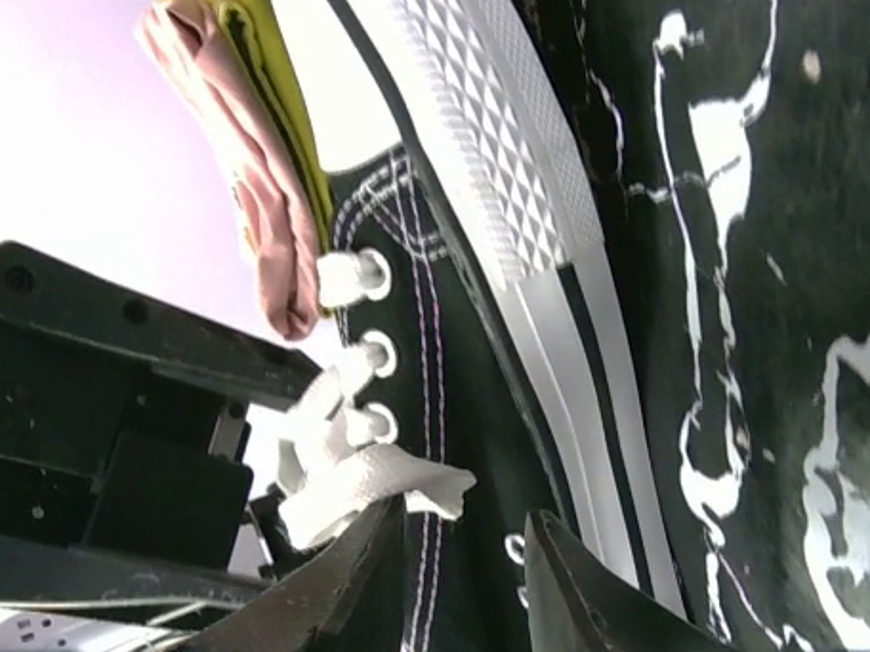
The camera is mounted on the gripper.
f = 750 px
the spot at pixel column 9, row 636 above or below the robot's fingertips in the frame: below
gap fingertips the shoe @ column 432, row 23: 0.09 m
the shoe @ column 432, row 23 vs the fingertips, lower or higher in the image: higher
